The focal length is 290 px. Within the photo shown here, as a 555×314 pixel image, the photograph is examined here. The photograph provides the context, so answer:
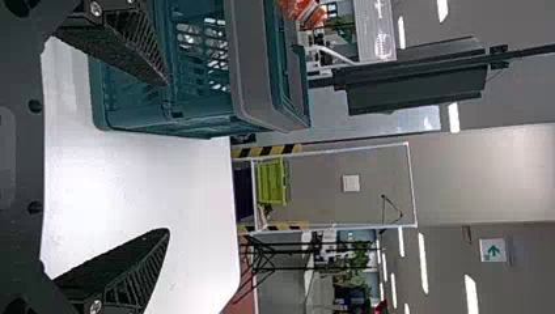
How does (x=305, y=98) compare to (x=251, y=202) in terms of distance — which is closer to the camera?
(x=305, y=98)

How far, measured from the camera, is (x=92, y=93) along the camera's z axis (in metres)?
0.360

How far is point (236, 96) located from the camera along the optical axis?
315mm

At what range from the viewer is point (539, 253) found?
2.405 metres

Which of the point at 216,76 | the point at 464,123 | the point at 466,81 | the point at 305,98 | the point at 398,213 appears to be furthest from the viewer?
the point at 464,123

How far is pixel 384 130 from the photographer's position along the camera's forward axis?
225.7cm

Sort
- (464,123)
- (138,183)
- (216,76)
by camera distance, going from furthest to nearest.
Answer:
(464,123) → (138,183) → (216,76)

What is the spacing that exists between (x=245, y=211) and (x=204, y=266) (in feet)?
5.129

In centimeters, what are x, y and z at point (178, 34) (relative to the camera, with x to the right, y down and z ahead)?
(-12.8, -15.1, 35.2)

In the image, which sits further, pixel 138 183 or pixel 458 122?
pixel 458 122

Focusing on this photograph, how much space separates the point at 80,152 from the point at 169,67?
0.149 m

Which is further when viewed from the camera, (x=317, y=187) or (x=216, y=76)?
(x=317, y=187)

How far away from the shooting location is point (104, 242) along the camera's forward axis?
1.185ft

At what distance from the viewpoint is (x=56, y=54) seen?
322 mm

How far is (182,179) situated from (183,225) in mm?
88

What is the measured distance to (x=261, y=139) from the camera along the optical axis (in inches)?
96.88

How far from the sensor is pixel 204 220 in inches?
24.74

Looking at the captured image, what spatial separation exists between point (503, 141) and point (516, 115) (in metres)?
0.738

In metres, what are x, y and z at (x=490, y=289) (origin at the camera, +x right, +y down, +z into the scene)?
(2.246, 1.446, 3.034)

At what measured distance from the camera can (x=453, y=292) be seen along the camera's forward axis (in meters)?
3.763

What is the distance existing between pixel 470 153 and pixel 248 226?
5.955ft

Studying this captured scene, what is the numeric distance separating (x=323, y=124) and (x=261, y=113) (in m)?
2.054

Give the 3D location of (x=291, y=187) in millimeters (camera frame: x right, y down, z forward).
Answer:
(79, 266, 2370)
